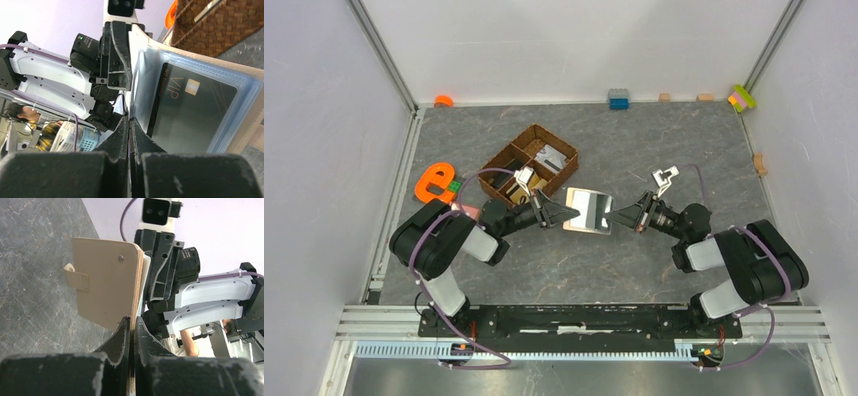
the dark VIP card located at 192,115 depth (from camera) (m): 0.145
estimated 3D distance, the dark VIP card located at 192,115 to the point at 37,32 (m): 0.769
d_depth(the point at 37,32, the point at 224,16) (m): 0.450
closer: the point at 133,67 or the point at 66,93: point at 133,67
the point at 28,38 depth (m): 0.720
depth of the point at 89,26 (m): 0.729
